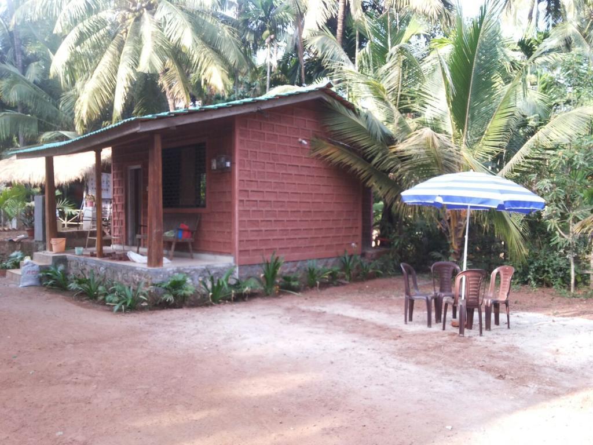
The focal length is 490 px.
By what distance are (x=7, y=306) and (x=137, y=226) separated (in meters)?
4.42

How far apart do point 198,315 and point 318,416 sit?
3.90 metres

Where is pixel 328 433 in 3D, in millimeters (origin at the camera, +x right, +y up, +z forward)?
(215, -1436, 3334)

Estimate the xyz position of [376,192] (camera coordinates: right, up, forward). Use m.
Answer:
(1.77, 0.67, 10.83)

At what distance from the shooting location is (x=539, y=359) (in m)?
5.03

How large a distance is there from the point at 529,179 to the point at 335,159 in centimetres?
377

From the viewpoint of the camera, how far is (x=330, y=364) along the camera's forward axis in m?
4.88

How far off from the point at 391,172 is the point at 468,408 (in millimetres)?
7304

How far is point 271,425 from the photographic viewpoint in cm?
347

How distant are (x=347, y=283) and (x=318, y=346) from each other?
4.95m

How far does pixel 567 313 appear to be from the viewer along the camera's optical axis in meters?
7.44

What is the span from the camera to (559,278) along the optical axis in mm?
9289

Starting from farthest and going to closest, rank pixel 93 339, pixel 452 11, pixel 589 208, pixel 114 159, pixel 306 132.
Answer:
pixel 452 11, pixel 114 159, pixel 306 132, pixel 589 208, pixel 93 339

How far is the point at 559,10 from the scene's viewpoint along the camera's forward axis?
2305cm

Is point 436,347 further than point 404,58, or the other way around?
point 404,58

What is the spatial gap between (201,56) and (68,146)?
6968 millimetres

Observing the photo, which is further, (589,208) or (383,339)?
(589,208)

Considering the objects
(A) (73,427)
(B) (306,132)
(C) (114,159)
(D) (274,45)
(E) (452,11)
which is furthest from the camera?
(D) (274,45)

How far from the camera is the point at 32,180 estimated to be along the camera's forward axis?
44.3 feet

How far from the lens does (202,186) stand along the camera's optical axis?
32.7ft

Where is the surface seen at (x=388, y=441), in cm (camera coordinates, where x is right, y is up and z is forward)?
(60, -144, 322)

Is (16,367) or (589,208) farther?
(589,208)

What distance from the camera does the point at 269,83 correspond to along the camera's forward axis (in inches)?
924
